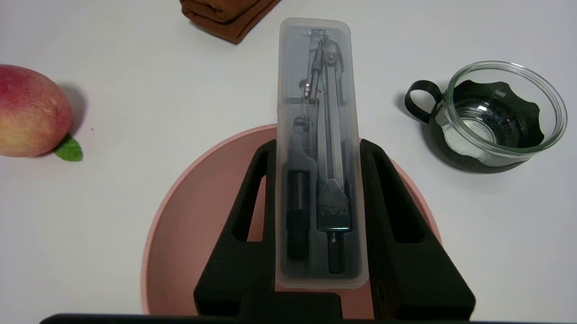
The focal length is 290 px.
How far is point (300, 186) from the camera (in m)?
0.111
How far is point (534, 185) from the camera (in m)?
0.238
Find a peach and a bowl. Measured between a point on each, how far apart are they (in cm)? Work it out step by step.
Peach: at (31, 110), depth: about 23.6 cm
Bowl: at (180, 234), depth: about 17.6 cm
Offset across the image: about 16.9 cm
Depth offset = 23.6 - 17.6 = 6.0 cm
Distance = sqrt(offset across the image^2 + depth offset^2) = sqrt(16.9^2 + 6.0^2) = 17.9 cm
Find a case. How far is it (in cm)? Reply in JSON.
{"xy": [318, 89], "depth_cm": 12.5}
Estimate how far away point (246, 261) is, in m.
0.072
